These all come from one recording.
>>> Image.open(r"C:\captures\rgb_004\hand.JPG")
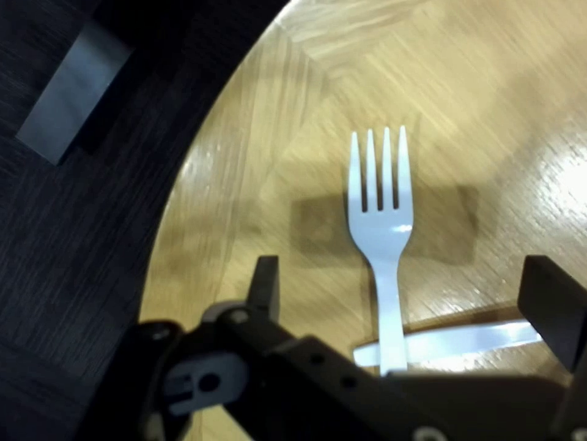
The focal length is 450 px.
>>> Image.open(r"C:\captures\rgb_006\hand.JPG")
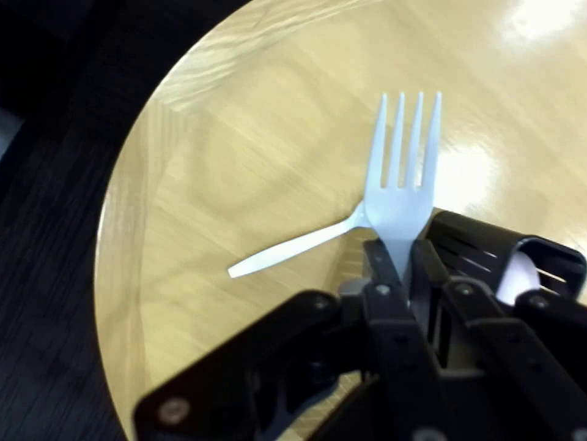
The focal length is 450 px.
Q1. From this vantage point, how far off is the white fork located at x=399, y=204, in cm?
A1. Its depth is about 17 cm.

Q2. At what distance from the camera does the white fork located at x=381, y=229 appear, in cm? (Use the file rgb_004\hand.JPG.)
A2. Roughly 19 cm from the viewpoint.

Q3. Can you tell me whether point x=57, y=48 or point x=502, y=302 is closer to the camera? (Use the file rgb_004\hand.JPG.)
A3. The closer one is point x=502, y=302.

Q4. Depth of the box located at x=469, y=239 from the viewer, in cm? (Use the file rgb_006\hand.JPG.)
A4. The box located at x=469, y=239 sits about 32 cm away.

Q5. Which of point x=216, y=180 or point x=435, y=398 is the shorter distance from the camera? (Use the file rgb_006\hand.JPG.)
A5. Point x=435, y=398 is nearer.

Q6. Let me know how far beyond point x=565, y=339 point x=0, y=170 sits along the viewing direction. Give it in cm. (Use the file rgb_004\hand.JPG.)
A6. Point x=0, y=170 is 59 cm farther back.

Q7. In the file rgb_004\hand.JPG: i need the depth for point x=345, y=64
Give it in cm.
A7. Looks like 17 cm.

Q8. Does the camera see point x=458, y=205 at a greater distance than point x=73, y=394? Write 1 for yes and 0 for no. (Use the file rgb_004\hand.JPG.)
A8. 0

